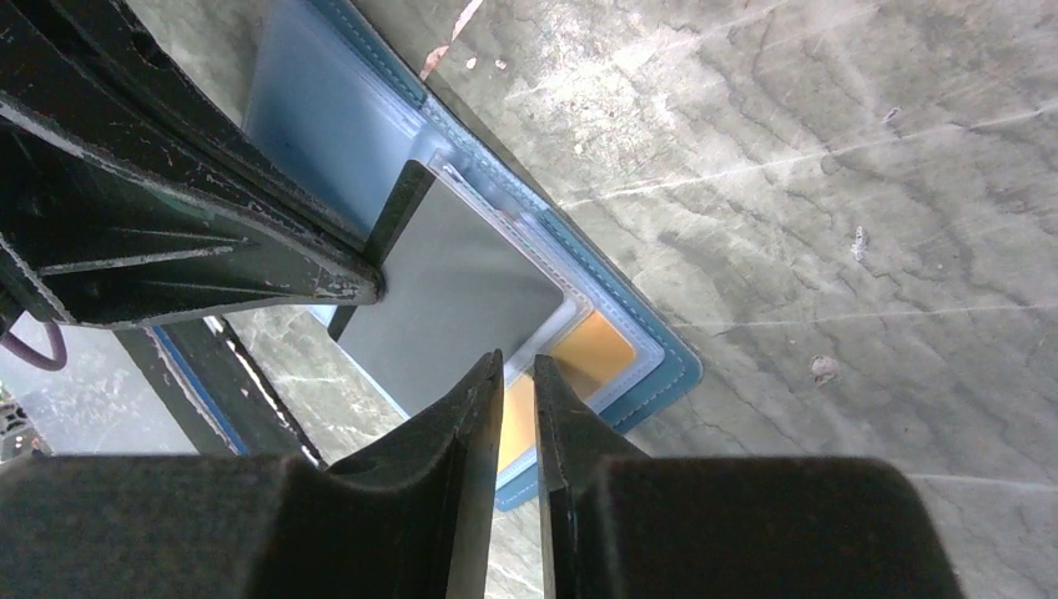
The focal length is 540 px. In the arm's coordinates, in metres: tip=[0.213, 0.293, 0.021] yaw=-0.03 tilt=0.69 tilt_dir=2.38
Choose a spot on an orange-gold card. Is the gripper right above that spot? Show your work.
Orange-gold card: pixel (593, 355)
Spot straight below the gripper: (543, 344)
Gap right in the image: about 0.018 m
Gap up in the image: about 0.004 m
Image right, in the arm's axes = (cos(yaw), sin(yaw)) = (cos(-0.03), sin(-0.03)) = (1.000, -0.030)
Image up, in the arm's axes = (-sin(yaw), cos(yaw)) = (0.030, 1.000)
Move = gap right * image right + gap up * image up = 0.018 * (1.000, -0.030) + 0.004 * (0.030, 1.000) = (0.018, 0.003) m
Target = tip + move = (0.213, 0.293) + (0.018, 0.003) = (0.231, 0.296) m
Distance to move = sqrt(0.018^2 + 0.003^2) = 0.018 m
Lined up (within 0.02 m)? 0.018 < 0.02, so yes
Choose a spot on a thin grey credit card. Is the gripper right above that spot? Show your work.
Thin grey credit card: pixel (472, 298)
Spot straight below the gripper: (543, 344)
Gap right in the image: about -0.019 m
Gap up in the image: about 0.013 m
Image right, in the arm's axes = (cos(yaw), sin(yaw)) = (cos(-0.03), sin(-0.03)) = (1.000, -0.030)
Image up, in the arm's axes = (-sin(yaw), cos(yaw)) = (0.030, 1.000)
Move = gap right * image right + gap up * image up = -0.019 * (1.000, -0.030) + 0.013 * (0.030, 1.000) = (-0.019, 0.014) m
Target = tip + move = (0.213, 0.293) + (-0.019, 0.014) = (0.194, 0.307) m
Distance to move = sqrt((-0.019)^2 + 0.014^2) = 0.024 m
Lined up (within 0.02 m)? 0.024 >= 0.02, so no
